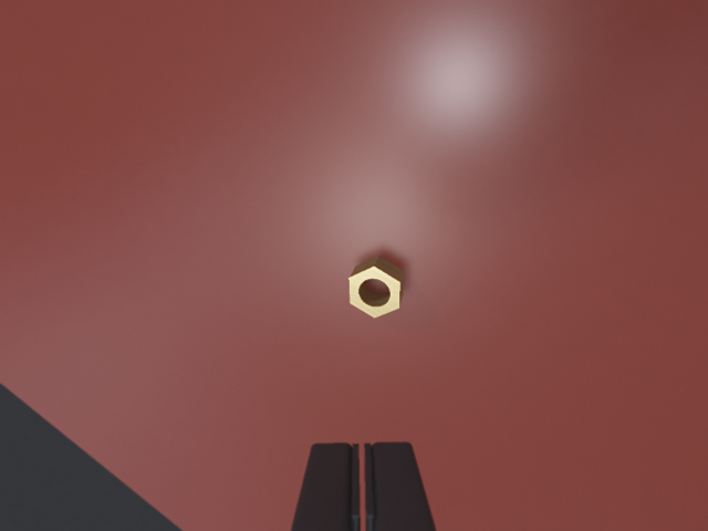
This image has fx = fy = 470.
<question>Distance of the nut at pixel (371, 298) from the lens? Use centimeters.</question>
<answer>18.6 cm.</answer>
<question>Check if pixel (104, 110) is closer to camera than pixel (297, 365).</question>
<answer>Yes.</answer>
<question>Please compare pixel (8, 84) and pixel (526, 1) and say which is nearer to the camera.</question>
<answer>Pixel (526, 1).</answer>
<question>What depth does the camera see pixel (215, 91) at? Use centimeters.</question>
<answer>16.9 cm.</answer>
<question>Of the two, pixel (477, 354) and pixel (523, 147), which is closest to the camera?</question>
<answer>Pixel (523, 147).</answer>
<question>If you measured straight from the nut at pixel (371, 298) to pixel (523, 147) with a ruler, what would you get? Use centimeters.</question>
<answer>7.8 cm.</answer>
<question>Could you work out the distance between pixel (104, 110) and pixel (215, 91)? Use centimeters.</question>
<answer>4.9 cm.</answer>
